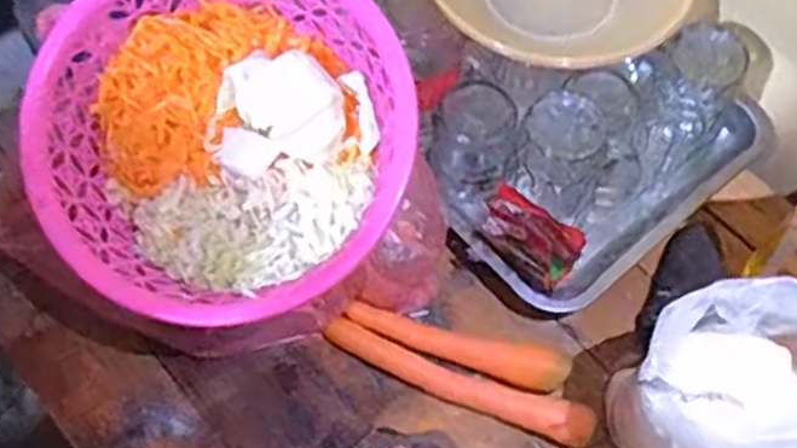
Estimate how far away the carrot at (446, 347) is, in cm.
65.8
